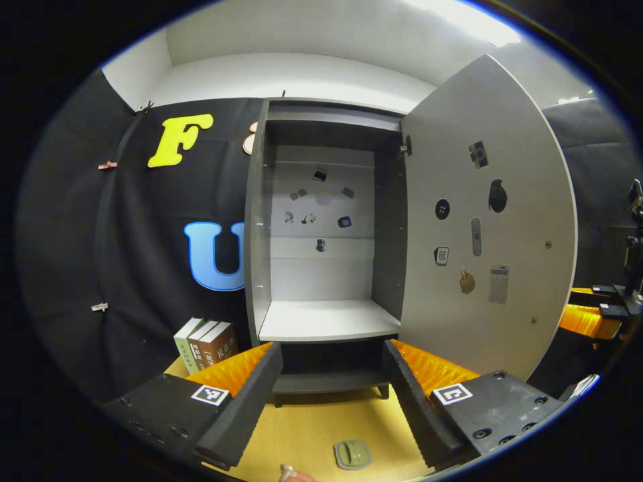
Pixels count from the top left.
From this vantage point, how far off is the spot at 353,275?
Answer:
~77.9 centimetres
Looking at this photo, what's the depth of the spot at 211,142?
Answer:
~81.2 centimetres
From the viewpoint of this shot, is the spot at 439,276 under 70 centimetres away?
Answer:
Yep
